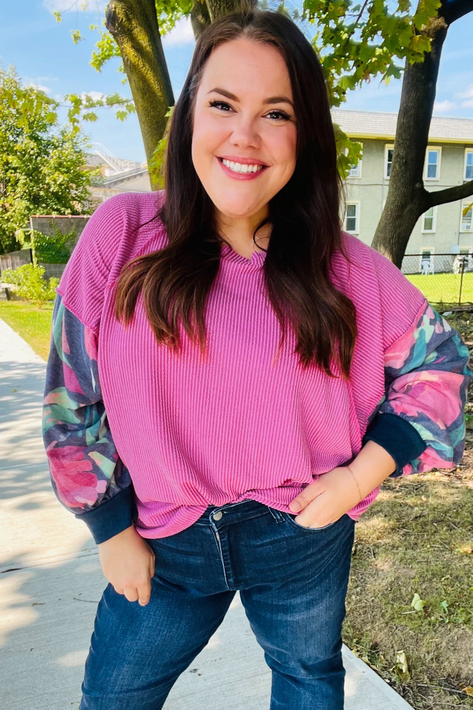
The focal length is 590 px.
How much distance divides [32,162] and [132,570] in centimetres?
1900

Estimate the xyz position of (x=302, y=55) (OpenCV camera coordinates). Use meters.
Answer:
(0.13, -0.59, 1.16)

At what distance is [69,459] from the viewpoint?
116cm

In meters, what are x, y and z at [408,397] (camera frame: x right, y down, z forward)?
(0.37, 0.09, 1.28)

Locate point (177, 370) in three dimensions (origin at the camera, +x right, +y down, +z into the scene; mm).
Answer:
(-113, 31, 1137)

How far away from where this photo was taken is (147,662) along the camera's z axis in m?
1.18

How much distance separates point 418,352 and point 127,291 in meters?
0.62

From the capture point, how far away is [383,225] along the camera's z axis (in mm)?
5652

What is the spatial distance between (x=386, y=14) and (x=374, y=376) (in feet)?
9.20

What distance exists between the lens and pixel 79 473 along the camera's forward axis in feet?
3.85

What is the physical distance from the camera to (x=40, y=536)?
2.92 metres

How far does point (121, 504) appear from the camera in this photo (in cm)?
124

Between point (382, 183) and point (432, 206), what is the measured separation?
67.1ft

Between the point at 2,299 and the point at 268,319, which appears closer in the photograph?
the point at 268,319

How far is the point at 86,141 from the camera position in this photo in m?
19.4

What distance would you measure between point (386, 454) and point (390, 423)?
0.07m

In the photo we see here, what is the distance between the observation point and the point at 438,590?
2441 mm

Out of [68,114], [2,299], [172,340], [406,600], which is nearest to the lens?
[172,340]

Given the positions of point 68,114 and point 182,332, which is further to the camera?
point 68,114

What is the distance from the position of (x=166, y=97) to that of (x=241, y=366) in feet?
9.41

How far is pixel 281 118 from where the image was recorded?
117cm

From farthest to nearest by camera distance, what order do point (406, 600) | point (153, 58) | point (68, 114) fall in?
1. point (68, 114)
2. point (153, 58)
3. point (406, 600)

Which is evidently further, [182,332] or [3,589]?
[3,589]
